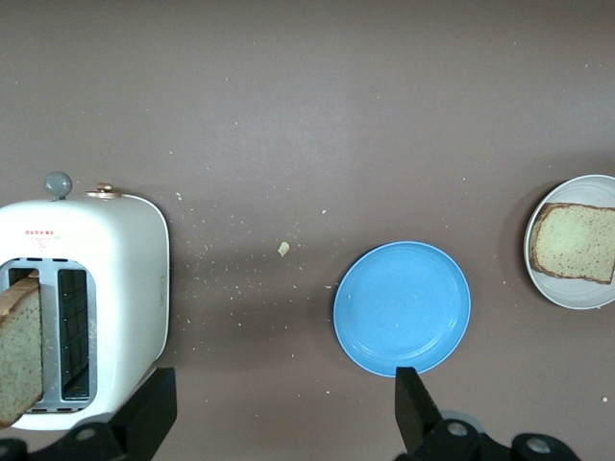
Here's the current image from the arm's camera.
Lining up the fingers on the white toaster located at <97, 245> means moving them nineteen centimetres to the left and four centimetres up.
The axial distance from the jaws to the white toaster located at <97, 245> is eighteen centimetres.
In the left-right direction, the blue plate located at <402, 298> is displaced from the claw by fourteen centimetres to the right.
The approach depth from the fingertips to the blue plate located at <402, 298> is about thirty-seven centimetres.
